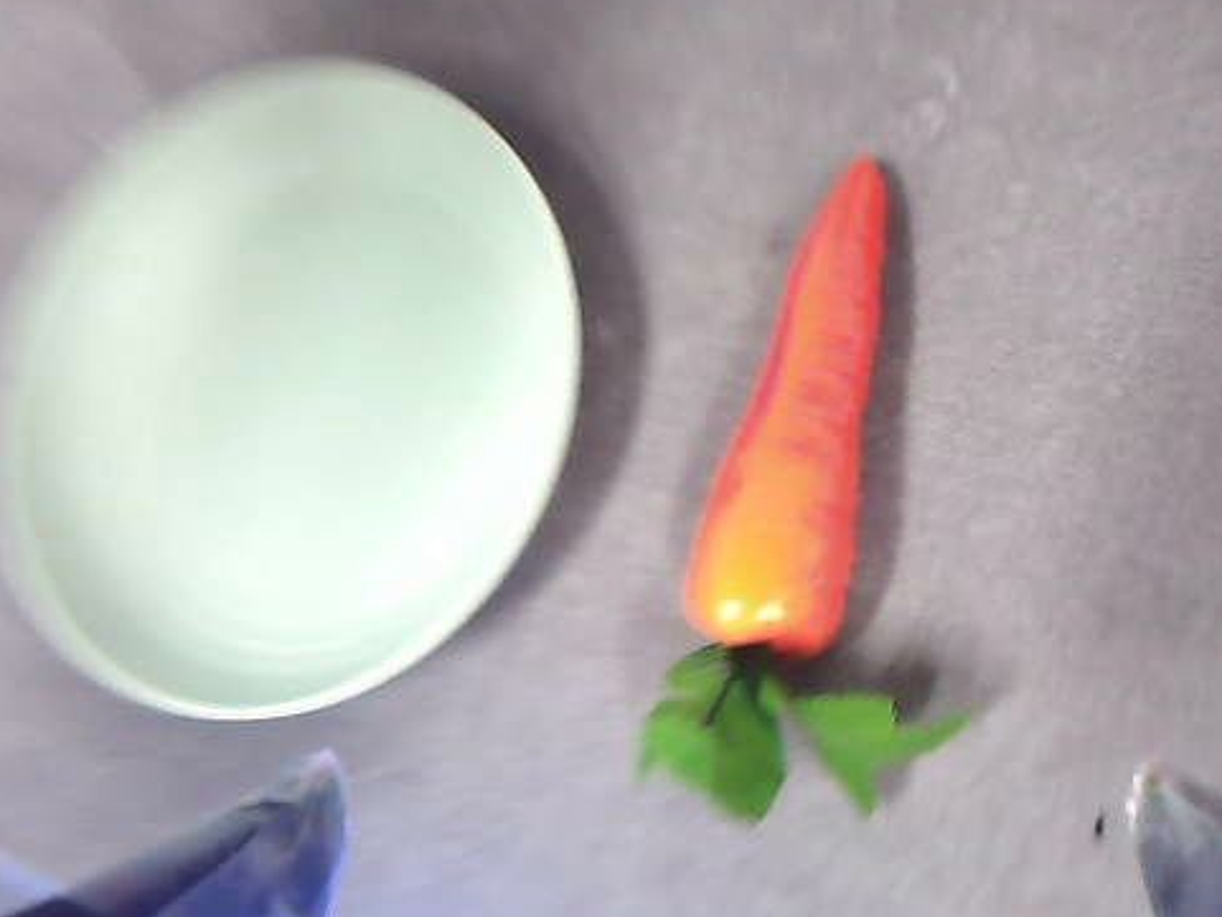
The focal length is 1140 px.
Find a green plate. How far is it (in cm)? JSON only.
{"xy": [283, 379], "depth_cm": 36.5}
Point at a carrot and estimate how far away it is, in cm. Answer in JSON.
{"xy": [796, 428], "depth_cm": 28.9}
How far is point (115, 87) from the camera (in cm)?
40.5
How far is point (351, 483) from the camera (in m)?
0.352
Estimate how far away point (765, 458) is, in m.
0.288
